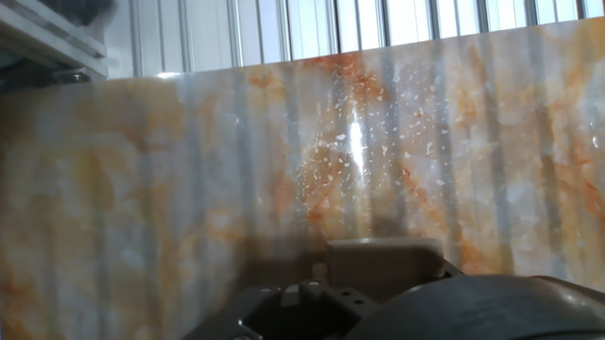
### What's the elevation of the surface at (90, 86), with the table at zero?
17 millimeters

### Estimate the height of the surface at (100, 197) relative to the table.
0 millimeters

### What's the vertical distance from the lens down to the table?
386 millimeters

